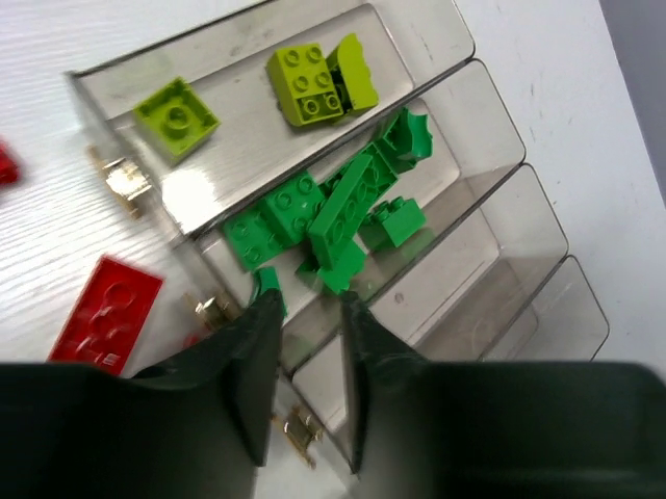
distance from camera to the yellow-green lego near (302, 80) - 25 centimetres
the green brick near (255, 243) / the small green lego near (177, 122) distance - 8 centimetres
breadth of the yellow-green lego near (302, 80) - 4 centimetres
